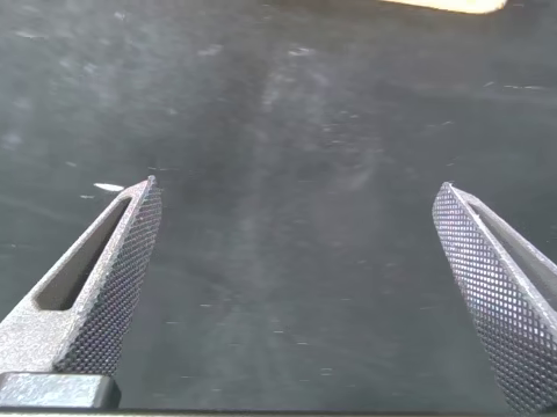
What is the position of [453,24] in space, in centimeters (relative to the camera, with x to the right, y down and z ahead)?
(18.1, -19.1, 39.5)

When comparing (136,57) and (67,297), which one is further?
(136,57)

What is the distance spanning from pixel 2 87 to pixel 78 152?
13.2 cm

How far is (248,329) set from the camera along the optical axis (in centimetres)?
32.6

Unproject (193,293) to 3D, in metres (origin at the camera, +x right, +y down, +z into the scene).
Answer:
(-0.077, 0.077, 0.338)

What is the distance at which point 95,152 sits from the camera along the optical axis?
38.6 cm

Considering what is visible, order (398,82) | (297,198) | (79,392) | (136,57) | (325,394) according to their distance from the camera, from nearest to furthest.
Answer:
1. (79,392)
2. (325,394)
3. (297,198)
4. (398,82)
5. (136,57)

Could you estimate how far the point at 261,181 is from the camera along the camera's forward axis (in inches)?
14.28

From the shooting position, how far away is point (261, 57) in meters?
0.402

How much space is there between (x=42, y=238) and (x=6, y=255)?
0.127 ft

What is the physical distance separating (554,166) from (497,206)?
0.066 meters

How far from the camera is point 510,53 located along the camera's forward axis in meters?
0.380

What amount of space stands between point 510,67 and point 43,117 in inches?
19.15

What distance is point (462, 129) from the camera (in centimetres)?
36.1

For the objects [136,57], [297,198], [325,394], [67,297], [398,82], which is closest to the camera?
[67,297]

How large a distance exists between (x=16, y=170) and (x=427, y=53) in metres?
0.443

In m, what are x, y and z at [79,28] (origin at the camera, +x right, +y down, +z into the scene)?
(-0.232, -0.210, 0.431)

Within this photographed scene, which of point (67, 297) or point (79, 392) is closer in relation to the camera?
point (79, 392)

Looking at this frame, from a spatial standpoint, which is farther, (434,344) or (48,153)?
(48,153)

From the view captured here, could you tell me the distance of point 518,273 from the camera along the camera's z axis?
9.3cm

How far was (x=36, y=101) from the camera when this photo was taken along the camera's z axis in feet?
1.338

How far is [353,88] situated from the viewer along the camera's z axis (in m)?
0.382

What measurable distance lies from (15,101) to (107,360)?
1.435 feet
